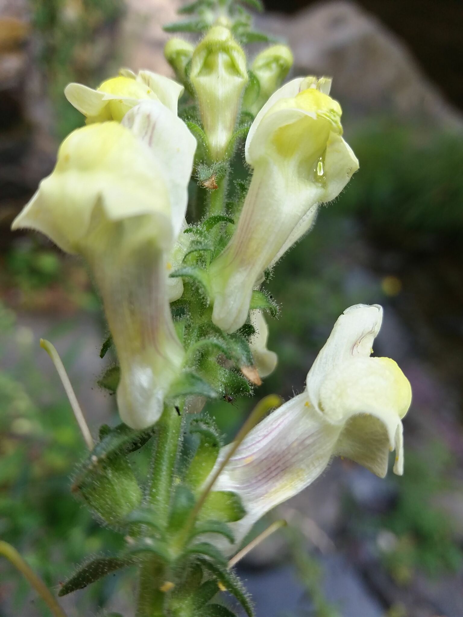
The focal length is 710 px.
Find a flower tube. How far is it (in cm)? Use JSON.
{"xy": [123, 239], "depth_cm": 6.8}
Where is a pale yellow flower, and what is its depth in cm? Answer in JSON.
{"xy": [281, 189], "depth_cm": 7.8}
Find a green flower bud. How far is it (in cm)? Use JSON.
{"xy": [219, 85], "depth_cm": 8.6}
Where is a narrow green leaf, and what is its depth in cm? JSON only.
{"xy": [92, 573], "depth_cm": 7.4}
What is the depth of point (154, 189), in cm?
6.6
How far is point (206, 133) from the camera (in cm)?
8.7
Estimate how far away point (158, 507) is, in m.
0.07
